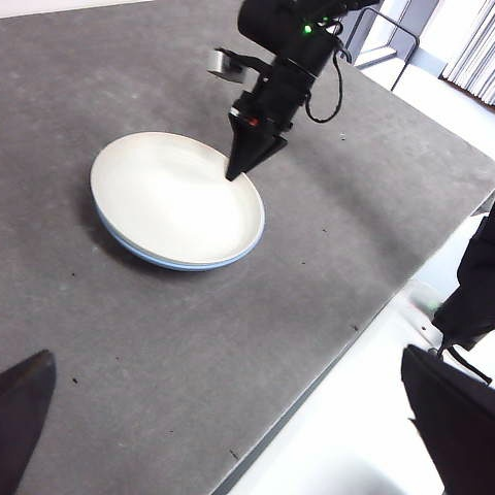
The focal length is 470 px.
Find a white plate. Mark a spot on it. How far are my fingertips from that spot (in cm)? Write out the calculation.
Where the fingertips would meet: at (234, 360), depth ≈ 12.3 cm
White plate: at (166, 200), depth ≈ 58.1 cm
Forward = object depth - fingertip depth = 58.1 - 12.3 = 45.8 cm
Right of the fingertips ≈ -8.0 cm
Down from the fingertips ≈ -8.9 cm
Distance = √(forward² + right² + down²) = √(45.8² + (-8.0)² + (-8.9)²) = 47.3 cm
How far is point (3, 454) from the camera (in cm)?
9.9
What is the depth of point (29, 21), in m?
0.82
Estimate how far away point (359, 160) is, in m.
0.82
